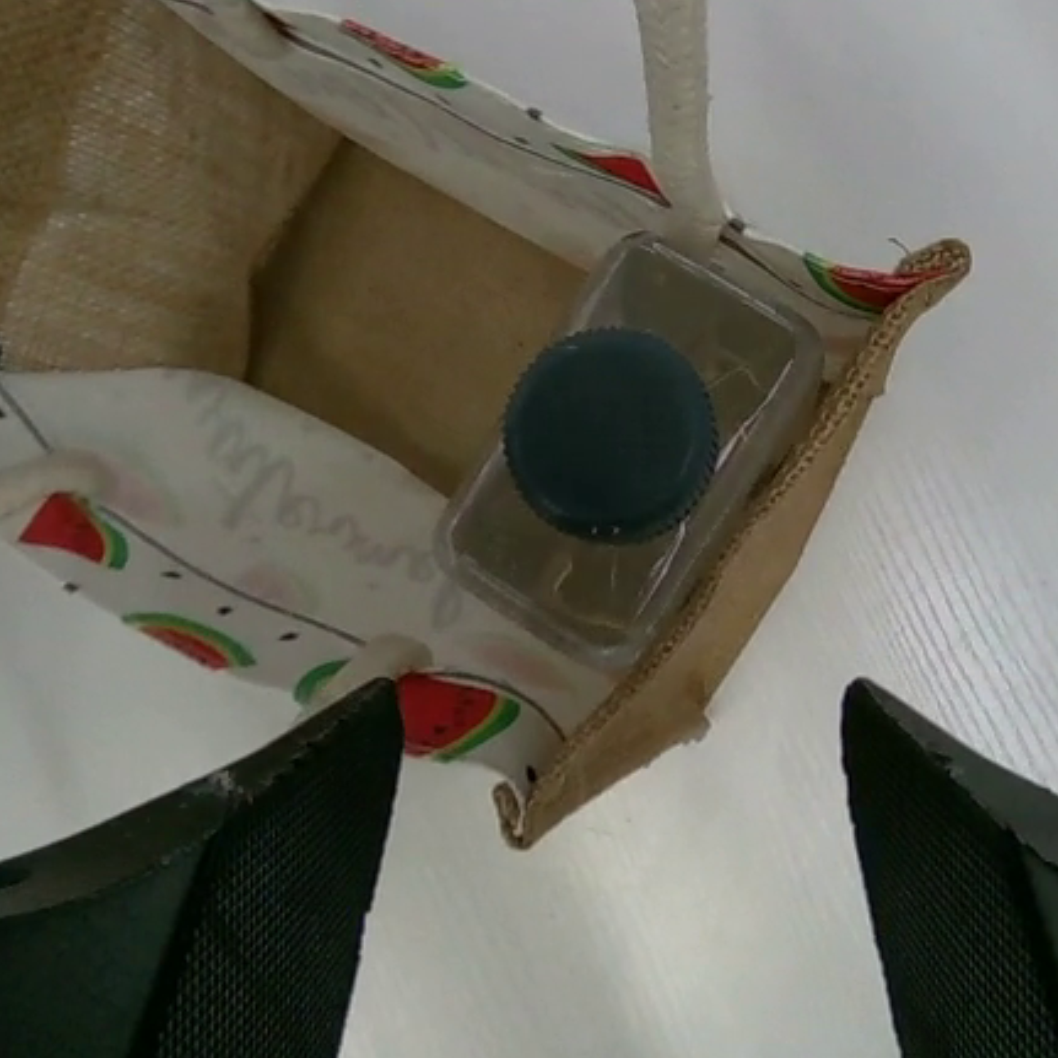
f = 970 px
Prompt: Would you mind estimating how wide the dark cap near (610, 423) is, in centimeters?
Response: 3.6 cm wide.

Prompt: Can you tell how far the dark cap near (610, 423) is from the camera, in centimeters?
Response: Maybe 16.1 cm.

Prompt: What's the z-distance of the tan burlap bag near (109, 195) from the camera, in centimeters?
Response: 25.2 cm from the camera.

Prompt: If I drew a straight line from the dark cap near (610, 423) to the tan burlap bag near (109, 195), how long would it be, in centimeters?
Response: About 17.9 cm apart.

